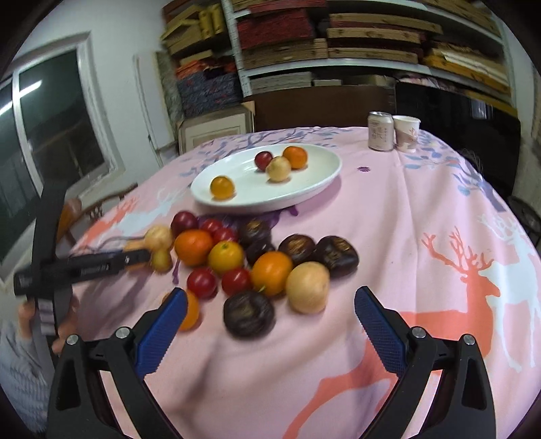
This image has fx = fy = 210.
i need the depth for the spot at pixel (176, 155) Approximately 149.1 centimeters.
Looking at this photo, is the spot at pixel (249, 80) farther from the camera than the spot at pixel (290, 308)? Yes.
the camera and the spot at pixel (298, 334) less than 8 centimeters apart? No.
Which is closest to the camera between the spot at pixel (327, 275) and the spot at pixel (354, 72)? The spot at pixel (327, 275).
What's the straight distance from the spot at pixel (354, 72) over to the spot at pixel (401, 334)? Approximately 138.9 centimeters.
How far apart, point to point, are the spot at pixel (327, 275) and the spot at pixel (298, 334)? Approximately 5.3 centimeters.
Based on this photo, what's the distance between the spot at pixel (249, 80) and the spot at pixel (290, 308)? Approximately 141.1 centimeters.
